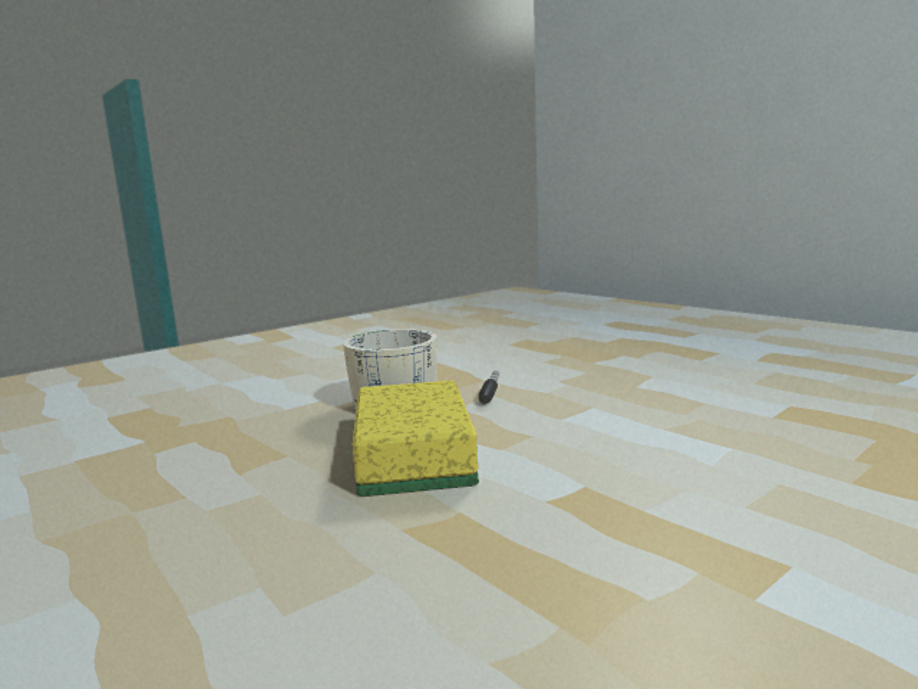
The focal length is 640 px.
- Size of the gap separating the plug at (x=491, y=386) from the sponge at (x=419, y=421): 3.4 centimetres
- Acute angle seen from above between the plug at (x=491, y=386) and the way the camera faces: 12 degrees
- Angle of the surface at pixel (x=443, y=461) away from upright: 0 degrees
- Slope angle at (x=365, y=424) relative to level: 2 degrees
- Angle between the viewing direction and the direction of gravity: 77 degrees
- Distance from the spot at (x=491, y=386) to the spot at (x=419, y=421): 12.6 centimetres
